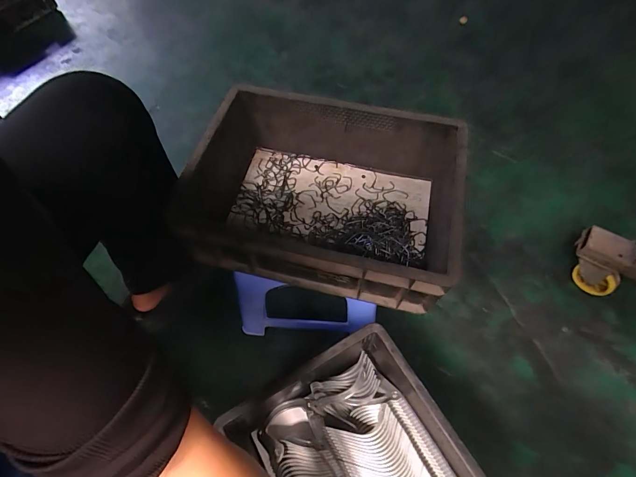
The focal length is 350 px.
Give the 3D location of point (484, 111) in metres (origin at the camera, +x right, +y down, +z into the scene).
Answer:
(0.496, -0.378, 1.028)

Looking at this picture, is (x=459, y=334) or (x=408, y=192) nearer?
(x=408, y=192)

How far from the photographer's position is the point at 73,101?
0.37 meters

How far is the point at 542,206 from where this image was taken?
823 millimetres

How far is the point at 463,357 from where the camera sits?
0.67 metres

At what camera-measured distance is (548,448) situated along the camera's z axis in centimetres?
58.5

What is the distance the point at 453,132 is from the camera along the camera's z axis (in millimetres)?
474

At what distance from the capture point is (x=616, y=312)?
0.71 m

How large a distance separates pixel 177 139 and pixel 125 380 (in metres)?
0.95

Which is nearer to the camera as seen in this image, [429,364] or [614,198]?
[429,364]

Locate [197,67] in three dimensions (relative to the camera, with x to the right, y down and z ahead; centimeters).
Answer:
(-41.2, -58.2, 118.1)

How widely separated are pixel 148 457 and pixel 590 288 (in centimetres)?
83.3

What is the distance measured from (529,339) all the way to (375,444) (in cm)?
42.7

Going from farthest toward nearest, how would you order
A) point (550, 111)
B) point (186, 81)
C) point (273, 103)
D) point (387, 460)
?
point (186, 81) → point (550, 111) → point (273, 103) → point (387, 460)

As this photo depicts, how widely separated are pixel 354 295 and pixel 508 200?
591mm

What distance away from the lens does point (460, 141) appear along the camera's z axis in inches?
17.13

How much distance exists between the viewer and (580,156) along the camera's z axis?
83.0cm

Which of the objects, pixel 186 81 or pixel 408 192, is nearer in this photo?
pixel 408 192

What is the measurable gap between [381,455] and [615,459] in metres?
0.44

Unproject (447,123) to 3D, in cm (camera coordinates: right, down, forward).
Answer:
(17.3, -15.4, 46.3)

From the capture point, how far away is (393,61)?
109.7 cm

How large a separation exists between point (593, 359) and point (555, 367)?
78mm

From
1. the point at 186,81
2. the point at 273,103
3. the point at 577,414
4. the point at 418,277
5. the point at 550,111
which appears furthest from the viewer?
the point at 186,81
